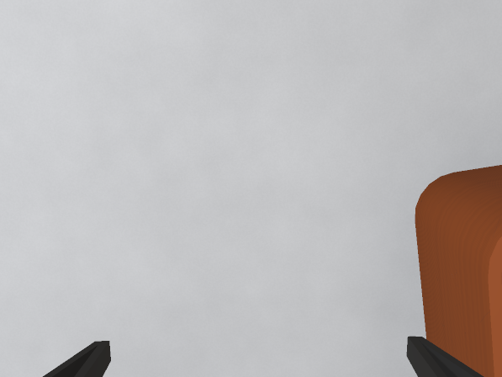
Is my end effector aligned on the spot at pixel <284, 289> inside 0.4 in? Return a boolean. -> false
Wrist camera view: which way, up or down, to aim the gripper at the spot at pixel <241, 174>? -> It's up.
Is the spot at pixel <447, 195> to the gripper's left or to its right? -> Right, that's it.
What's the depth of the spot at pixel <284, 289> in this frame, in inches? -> That's 8.9 in.
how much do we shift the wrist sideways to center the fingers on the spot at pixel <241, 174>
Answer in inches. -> 0.3 in to the left, more or less.
